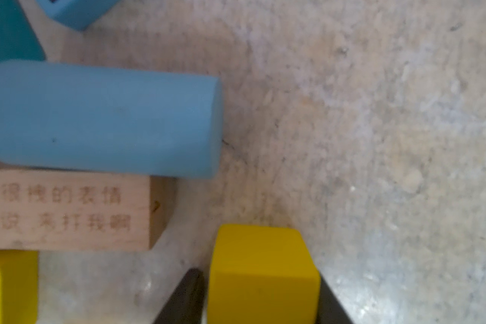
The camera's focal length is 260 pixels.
Wrist image vertical direction from the gripper axis for the yellow block at (x=265, y=276)	up
the yellow block at (x=265, y=276) horizontal offset from tool tip	0.4 cm to the right
the yellow block at (x=265, y=276) depth (from camera)	7.1 cm
